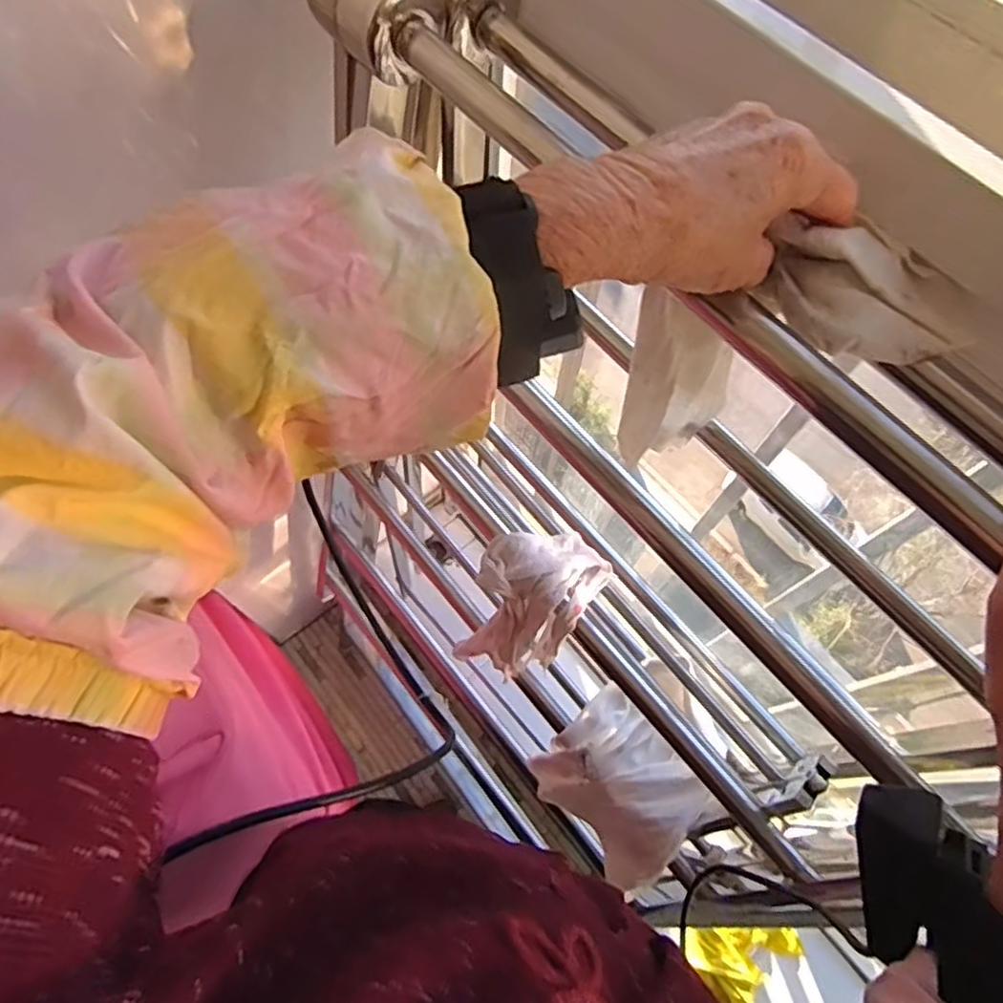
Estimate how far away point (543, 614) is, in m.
0.52
